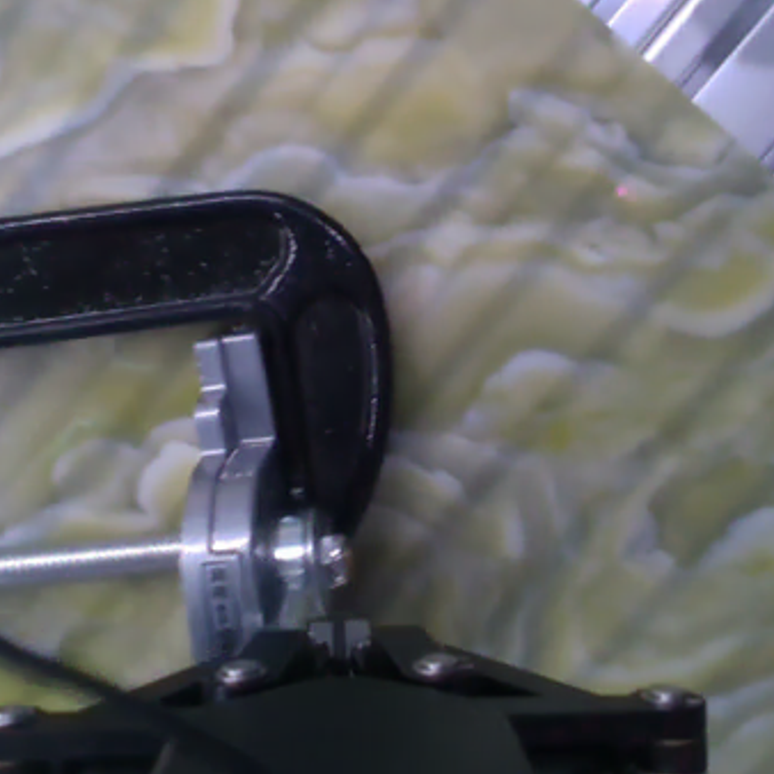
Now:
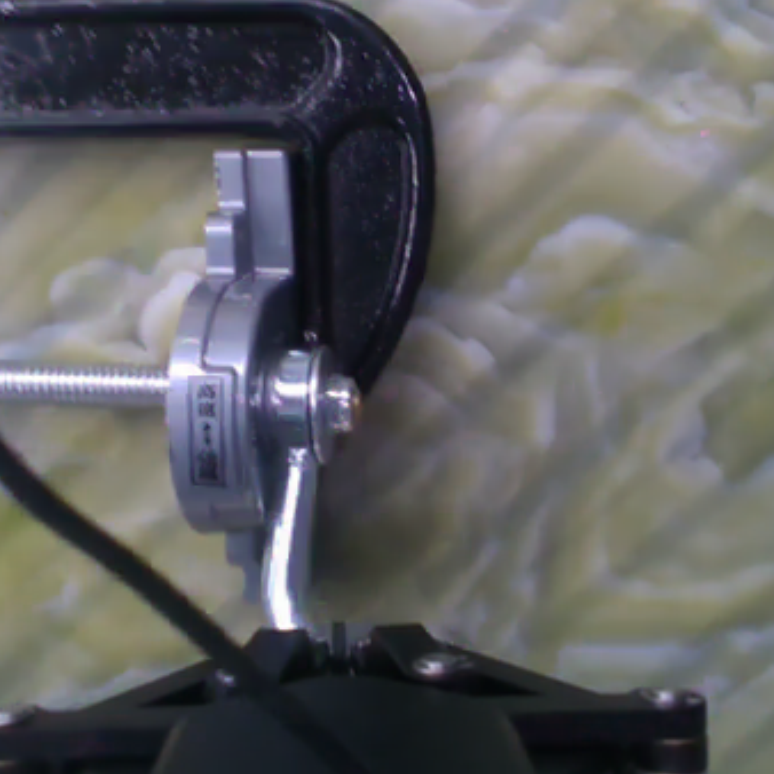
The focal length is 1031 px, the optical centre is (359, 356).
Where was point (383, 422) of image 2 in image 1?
[370, 555]
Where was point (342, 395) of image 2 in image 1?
[335, 553]
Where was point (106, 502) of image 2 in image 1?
[122, 658]
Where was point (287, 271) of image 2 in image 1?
[271, 438]
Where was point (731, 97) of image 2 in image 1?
[637, 236]
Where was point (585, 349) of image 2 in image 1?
[540, 467]
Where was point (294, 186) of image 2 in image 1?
[267, 361]
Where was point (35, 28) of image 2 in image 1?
[16, 247]
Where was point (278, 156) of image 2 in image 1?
[250, 339]
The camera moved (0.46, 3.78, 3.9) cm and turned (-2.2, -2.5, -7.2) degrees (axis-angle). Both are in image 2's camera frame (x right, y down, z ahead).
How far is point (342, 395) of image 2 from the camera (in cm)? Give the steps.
Same point in image 1: (335, 553)
Lens distortion: small
With the camera's turn undone = (335, 553) rotated by (2.2, 2.5, 7.2) degrees = (358, 511)
Shift in y = 511 - 395 = 116 px
Pixels from centre = 511 - 356 = 155 px
Depth = (focal length × move down - pixels from centre × move ahead) / shift = (1031 × 3.78 - 155 × 3.9) / 116 = (3897.18 - 604.5) / 116 = 3292.68 / 116 = 28.4 cm
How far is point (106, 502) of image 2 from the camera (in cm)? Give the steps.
Same point in image 1: (122, 658)
Lens distortion: small
With the camera's turn undone = (122, 658) rotated by (2.2, 2.5, 7.2) degrees = (138, 584)
Shift in y = 584 - 502 = 82 px
Pixels from centre = 584 - 356 = 228 px
Depth = (focal length × move down - pixels from centre × move ahead) / shift = (1031 × 3.78 - 228 × 3.9) / 82 = (3897.18 - 889.2) / 82 = 3007.98 / 82 = 36.7 cm
